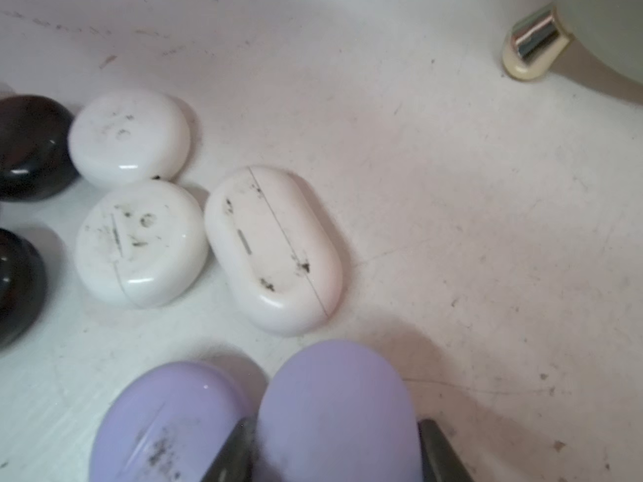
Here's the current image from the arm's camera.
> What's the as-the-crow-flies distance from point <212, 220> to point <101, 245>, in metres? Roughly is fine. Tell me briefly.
Point <212, 220> and point <101, 245> sit about 0.04 m from each other.
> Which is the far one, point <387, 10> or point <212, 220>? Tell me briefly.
Of point <387, 10> and point <212, 220>, the one with the larger depth is point <387, 10>.
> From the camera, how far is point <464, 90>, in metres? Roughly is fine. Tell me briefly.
The range from the camera to point <464, 90> is 0.16 m.
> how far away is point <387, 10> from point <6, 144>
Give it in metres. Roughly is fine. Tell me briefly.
Point <6, 144> and point <387, 10> sit about 0.20 m from each other.
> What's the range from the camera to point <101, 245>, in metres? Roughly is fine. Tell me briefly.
The distance between the lens and point <101, 245> is 0.13 m.
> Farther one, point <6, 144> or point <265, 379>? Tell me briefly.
As for point <6, 144> and point <265, 379>, the farther away is point <6, 144>.
